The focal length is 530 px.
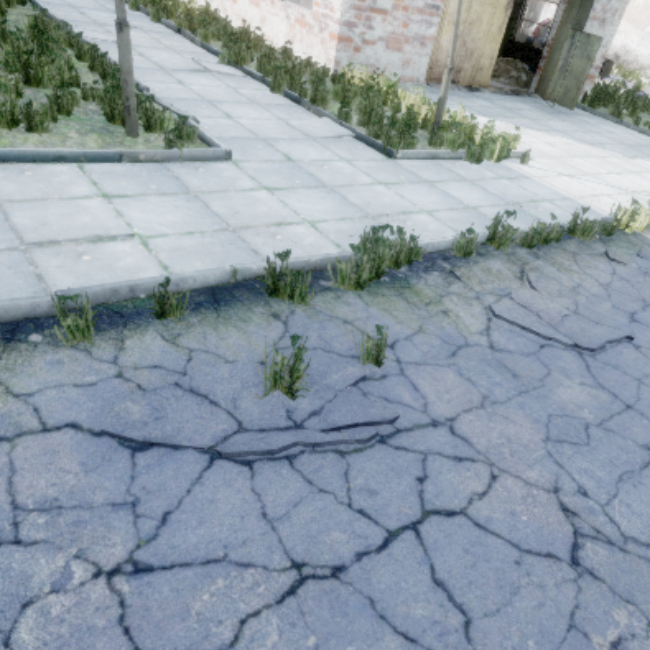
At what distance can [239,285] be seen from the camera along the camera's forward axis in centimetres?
514

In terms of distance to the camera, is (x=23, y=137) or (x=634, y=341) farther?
(x=23, y=137)

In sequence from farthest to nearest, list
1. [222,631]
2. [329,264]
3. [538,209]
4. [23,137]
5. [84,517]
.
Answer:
[538,209] → [23,137] → [329,264] → [84,517] → [222,631]

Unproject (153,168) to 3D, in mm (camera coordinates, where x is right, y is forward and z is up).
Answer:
(-2117, 7215, 1900)

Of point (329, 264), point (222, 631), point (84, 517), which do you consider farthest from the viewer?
point (329, 264)

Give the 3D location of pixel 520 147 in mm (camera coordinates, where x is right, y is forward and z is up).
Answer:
(4304, 11793, 3777)

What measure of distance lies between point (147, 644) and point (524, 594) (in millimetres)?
2008

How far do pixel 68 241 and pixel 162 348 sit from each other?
6.00 ft

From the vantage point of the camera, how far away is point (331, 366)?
13.9ft

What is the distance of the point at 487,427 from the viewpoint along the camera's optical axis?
13.0 ft

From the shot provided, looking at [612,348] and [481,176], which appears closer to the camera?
[612,348]

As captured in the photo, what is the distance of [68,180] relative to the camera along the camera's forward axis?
6451 mm

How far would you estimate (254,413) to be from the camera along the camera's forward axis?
3679mm

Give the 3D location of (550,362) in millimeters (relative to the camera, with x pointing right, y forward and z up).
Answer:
(2179, 4900, -377)

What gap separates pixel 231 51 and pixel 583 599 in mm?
13027

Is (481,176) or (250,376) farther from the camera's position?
(481,176)

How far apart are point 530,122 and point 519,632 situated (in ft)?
50.9

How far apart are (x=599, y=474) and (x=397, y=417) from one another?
5.25 ft

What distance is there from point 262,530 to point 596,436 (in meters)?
2.84

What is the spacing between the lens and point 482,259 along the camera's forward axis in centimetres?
670

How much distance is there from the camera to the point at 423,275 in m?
6.01

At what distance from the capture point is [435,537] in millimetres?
3009

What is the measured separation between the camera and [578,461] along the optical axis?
12.4ft
